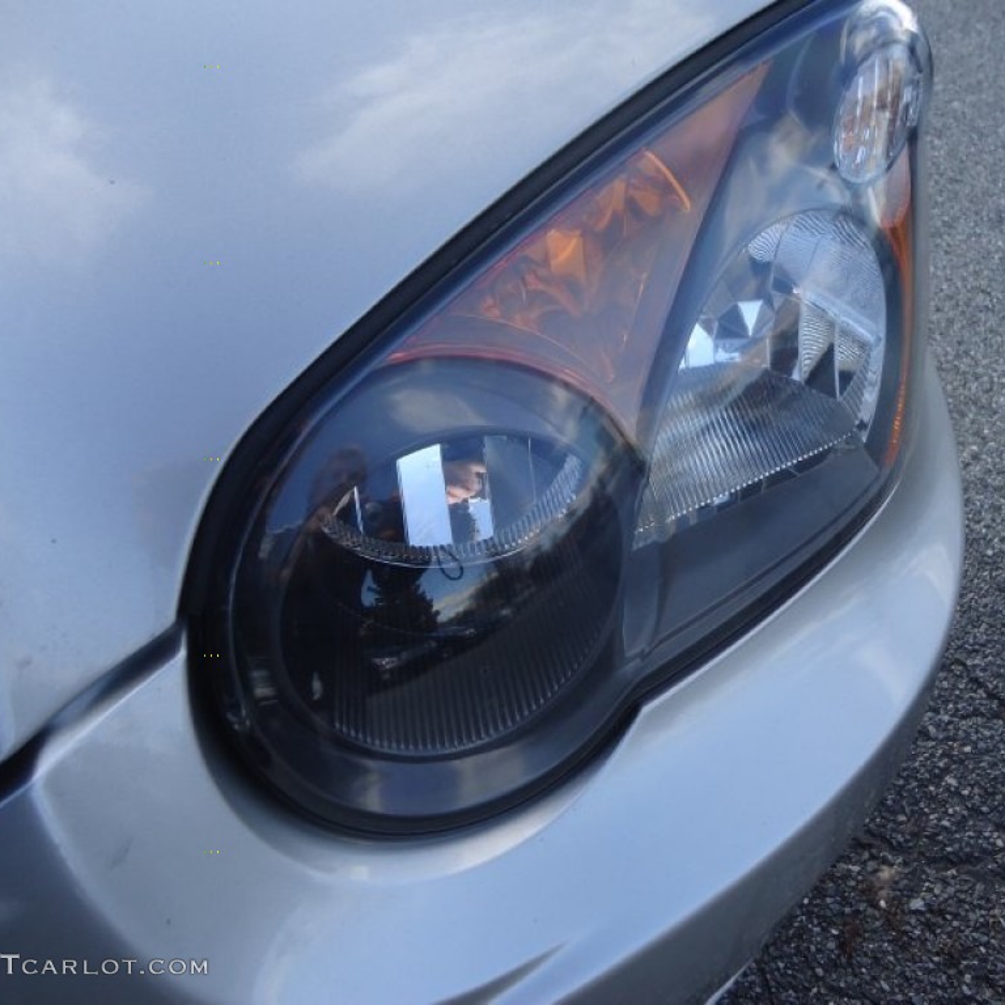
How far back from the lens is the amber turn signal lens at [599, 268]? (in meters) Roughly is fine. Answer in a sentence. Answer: It's roughly 0.85 m from the lens.
